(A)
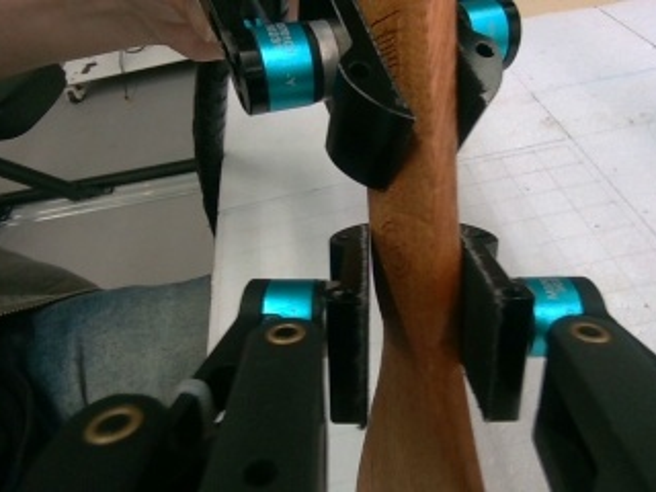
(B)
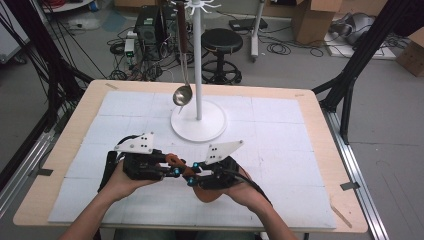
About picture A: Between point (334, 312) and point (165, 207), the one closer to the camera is point (334, 312).
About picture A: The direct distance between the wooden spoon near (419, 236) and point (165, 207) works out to 136.7 centimeters.
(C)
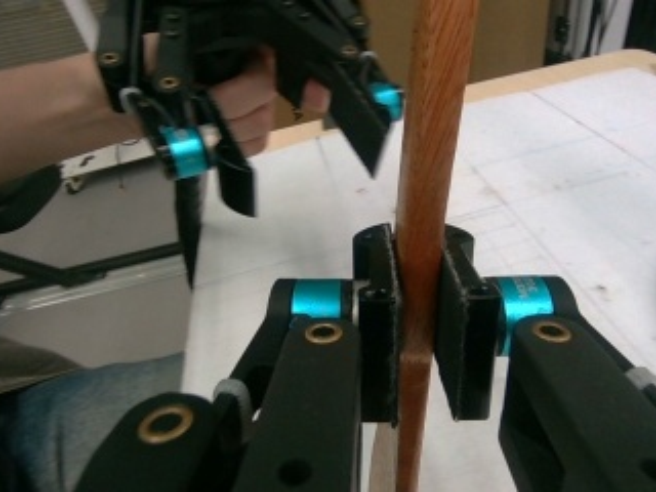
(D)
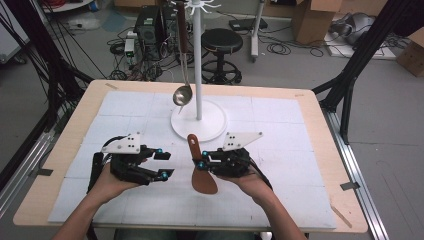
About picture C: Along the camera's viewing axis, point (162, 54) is 16.4 centimeters out.
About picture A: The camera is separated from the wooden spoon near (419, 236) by 8.5 centimeters.
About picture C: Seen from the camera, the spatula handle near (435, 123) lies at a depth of 7.5 centimeters.
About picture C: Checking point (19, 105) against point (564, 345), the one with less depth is point (564, 345).
